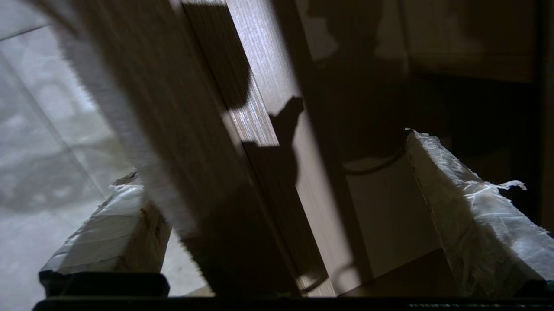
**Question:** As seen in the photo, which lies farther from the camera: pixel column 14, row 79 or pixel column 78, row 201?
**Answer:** pixel column 78, row 201

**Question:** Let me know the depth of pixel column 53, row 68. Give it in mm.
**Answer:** around 410 millimeters

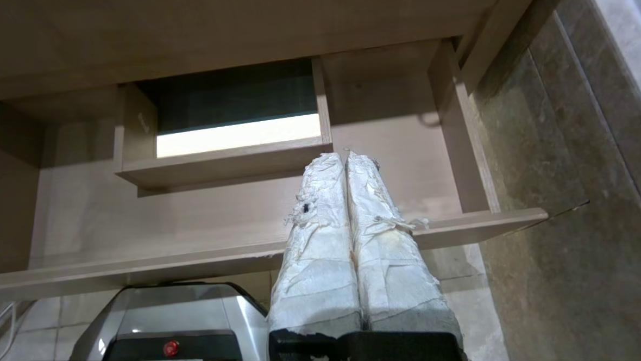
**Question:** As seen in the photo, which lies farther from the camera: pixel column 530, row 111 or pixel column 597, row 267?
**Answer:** pixel column 530, row 111

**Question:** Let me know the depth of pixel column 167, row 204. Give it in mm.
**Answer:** around 741 millimeters

